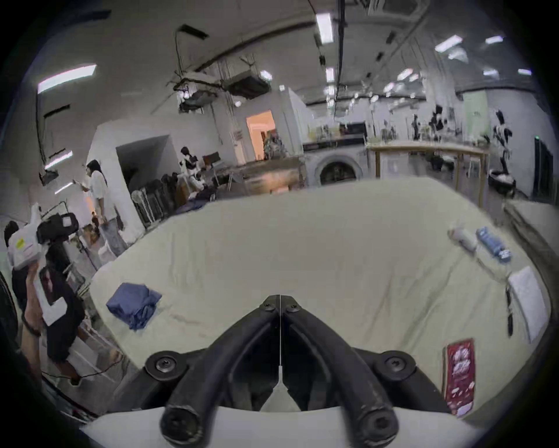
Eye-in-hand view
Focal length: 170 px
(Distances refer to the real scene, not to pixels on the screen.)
A straight line from the spot at (x=187, y=141) to the spot at (x=325, y=133) would be 16.1 feet long.
A straight line from the spot at (x=291, y=159) to the spot at (x=162, y=145) would be 17.0 feet long.
A straight line from the spot at (x=306, y=253) to the spot at (x=389, y=210) would be 1.3 feet long.
In the comparison between the spot at (x=291, y=159) and the spot at (x=389, y=210), the closer to the camera is the spot at (x=389, y=210).
